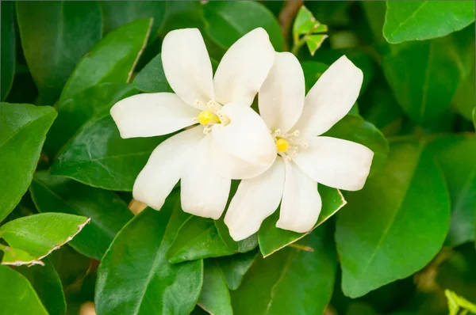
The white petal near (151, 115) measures 0.7 cm across.
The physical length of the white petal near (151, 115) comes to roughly 1.5 cm.
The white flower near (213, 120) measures 3.5 cm across.
